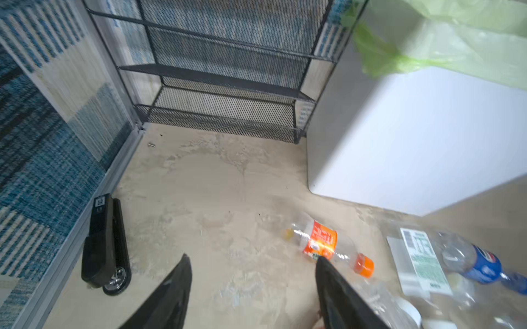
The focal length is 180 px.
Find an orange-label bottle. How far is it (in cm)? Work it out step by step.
Location: (321, 246)
Endpoints: (310, 238), (335, 247)
Span in the image = √((335 - 310)² + (247 - 238)²) = 27 px
Real span ≈ 4.1 cm
Depth = focal length × real span / span in the image = 180 × 4.1 / 27 = 27.3 cm
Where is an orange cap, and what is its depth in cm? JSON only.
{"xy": [363, 267], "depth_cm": 29.5}
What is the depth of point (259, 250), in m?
0.332
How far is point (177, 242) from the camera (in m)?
0.325
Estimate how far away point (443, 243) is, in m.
0.331
